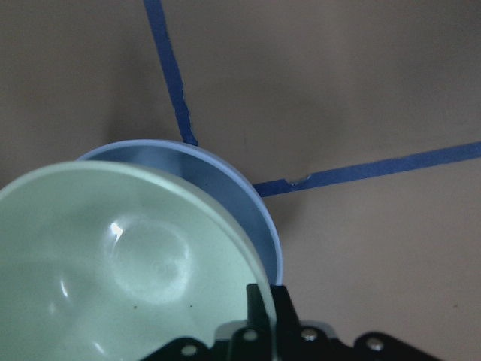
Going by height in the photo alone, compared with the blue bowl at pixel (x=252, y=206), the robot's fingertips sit lower.
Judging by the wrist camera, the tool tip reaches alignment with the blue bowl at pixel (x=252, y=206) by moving up.
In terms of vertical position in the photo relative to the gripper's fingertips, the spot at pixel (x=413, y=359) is further down.
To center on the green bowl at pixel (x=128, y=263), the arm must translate left.
